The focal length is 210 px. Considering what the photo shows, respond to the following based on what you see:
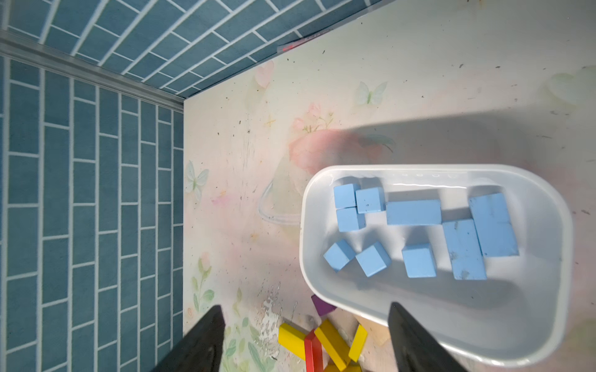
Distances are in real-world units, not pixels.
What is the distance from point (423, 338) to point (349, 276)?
25.6 cm

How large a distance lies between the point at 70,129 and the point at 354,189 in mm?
610

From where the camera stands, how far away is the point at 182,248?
25.73 inches

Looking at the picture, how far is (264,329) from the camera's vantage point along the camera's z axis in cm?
41.7

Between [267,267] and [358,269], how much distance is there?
7.28 inches

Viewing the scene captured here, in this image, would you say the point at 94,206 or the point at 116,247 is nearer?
the point at 94,206

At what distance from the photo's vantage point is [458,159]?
0.819ft

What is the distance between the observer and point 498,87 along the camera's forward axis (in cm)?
23.2

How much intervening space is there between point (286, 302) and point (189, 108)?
54.6 cm

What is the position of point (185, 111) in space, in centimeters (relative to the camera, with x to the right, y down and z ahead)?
(-33.4, -22.0, 60.5)

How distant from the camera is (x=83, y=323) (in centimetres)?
46.9

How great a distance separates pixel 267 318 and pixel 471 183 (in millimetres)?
395

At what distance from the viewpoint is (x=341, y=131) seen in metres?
0.34

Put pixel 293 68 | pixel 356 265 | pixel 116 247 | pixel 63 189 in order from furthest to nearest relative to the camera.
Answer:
1. pixel 116 247
2. pixel 63 189
3. pixel 293 68
4. pixel 356 265

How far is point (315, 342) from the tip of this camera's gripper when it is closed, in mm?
289

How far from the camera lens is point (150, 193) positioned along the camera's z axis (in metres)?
0.58

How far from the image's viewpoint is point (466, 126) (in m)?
0.25

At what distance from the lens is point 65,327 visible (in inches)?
17.54

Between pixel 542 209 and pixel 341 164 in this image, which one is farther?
pixel 341 164

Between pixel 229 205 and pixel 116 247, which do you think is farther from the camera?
pixel 116 247

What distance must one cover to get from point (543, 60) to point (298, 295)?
16.62 inches

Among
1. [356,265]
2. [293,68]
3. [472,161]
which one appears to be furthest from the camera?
[293,68]

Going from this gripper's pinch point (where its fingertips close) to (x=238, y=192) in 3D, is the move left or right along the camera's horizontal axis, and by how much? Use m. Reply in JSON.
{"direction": "left", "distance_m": 0.140}

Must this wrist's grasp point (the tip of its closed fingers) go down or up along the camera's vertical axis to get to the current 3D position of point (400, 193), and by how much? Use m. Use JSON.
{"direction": "up", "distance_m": 0.049}

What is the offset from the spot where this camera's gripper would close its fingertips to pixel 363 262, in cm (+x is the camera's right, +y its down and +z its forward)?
(8.2, 3.6, 18.4)

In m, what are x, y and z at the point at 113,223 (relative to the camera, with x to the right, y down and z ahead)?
(-0.462, 0.070, 0.515)

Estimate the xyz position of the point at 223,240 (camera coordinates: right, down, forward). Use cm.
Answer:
(-18.2, 10.6, 49.4)
